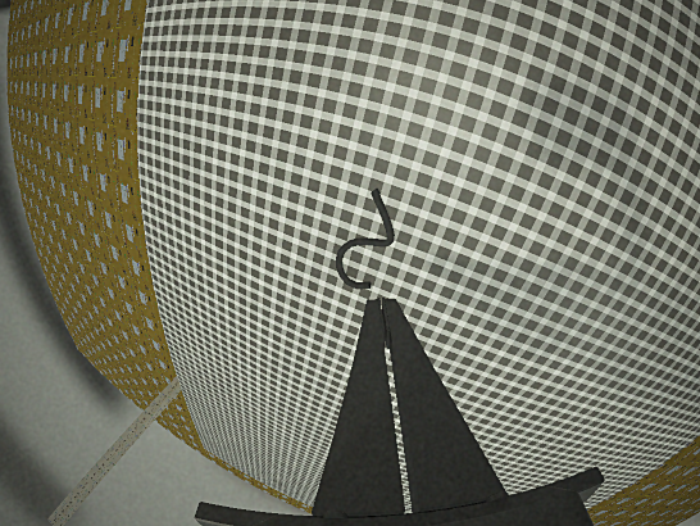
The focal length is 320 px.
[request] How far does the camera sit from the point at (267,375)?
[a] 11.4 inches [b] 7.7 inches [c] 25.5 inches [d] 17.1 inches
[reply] d
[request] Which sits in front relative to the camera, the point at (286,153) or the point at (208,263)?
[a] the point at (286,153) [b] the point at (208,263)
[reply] a
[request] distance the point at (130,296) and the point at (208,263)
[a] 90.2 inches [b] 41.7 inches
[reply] a
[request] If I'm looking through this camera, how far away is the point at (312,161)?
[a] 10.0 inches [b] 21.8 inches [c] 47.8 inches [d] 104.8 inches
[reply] a
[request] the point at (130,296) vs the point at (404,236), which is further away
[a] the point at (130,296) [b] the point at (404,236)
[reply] a
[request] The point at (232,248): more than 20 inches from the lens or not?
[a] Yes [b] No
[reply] b
